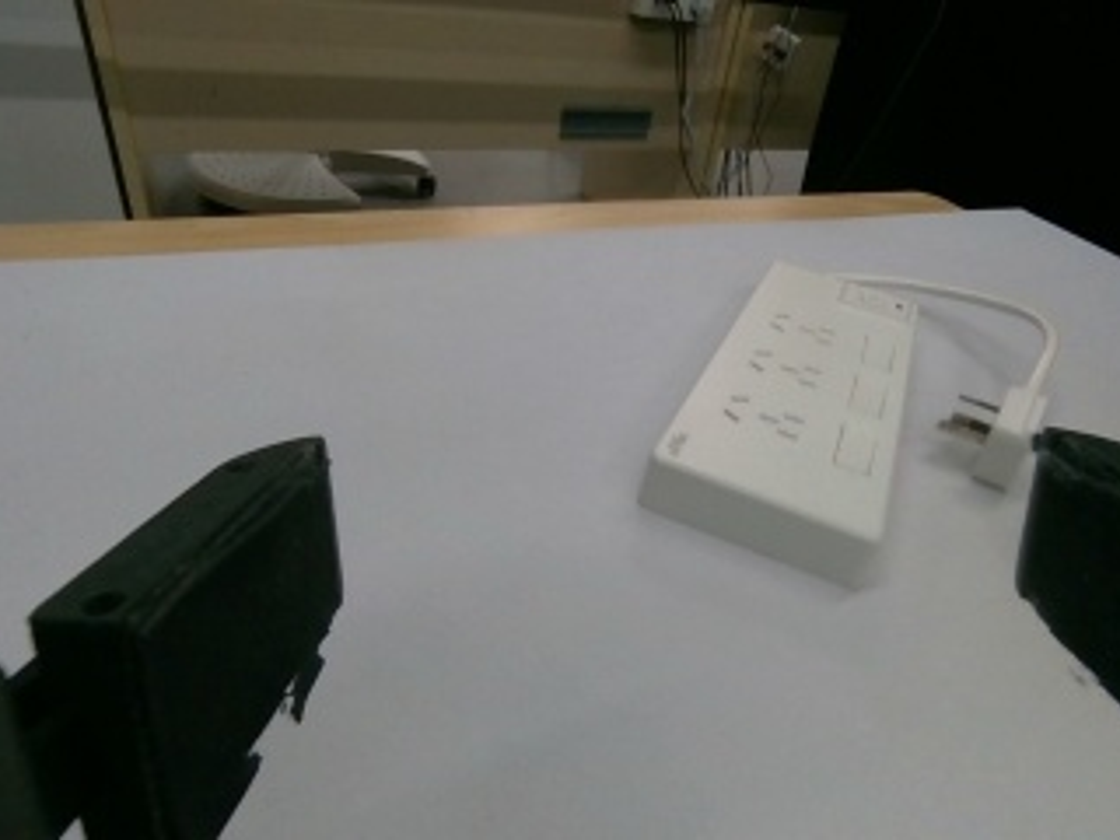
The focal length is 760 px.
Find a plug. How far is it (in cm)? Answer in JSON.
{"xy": [999, 428], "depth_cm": 31.4}
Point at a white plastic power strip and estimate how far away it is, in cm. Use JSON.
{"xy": [775, 449], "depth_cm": 29.0}
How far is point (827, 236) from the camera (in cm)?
55.3
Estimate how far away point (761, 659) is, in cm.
23.9
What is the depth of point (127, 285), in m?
0.36
